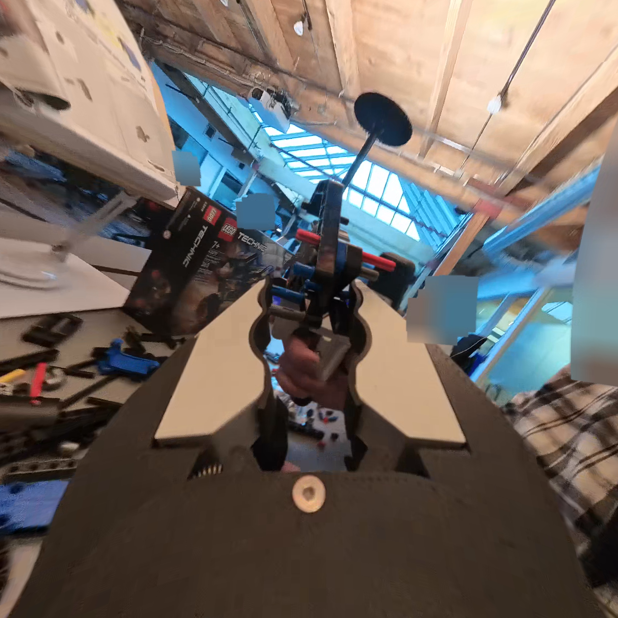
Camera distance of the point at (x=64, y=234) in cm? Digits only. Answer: 48.4
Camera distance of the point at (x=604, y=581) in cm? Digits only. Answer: 18.4
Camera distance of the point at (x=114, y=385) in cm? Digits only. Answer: 24.4
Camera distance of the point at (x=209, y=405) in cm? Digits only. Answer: 7.0
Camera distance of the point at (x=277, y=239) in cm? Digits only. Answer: 352.9
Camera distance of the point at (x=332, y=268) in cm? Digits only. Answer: 11.0
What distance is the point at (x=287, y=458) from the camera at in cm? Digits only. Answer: 28.6
